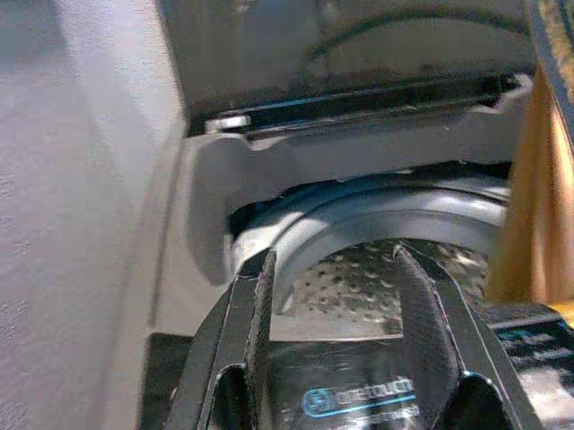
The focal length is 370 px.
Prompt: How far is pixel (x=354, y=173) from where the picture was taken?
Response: 0.460 metres

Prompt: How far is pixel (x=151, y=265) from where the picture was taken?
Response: 0.236 metres

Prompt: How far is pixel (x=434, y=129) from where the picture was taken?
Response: 0.436 metres

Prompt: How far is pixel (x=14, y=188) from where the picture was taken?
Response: 0.356 metres

